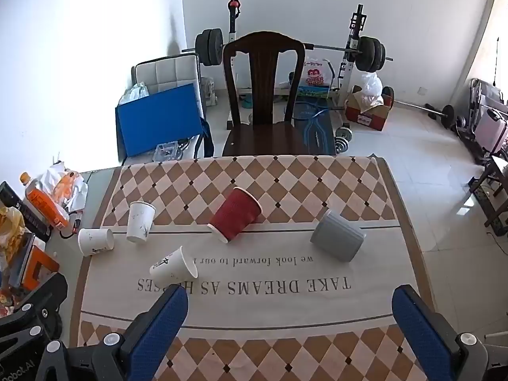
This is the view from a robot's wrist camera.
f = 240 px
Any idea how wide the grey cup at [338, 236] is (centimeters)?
Approx. 10.3 cm
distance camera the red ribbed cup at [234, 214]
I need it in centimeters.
Approx. 52.9 cm
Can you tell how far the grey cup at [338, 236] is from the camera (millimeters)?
Approx. 510 mm
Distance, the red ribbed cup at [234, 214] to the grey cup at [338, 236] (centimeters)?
Approx. 23.0 cm
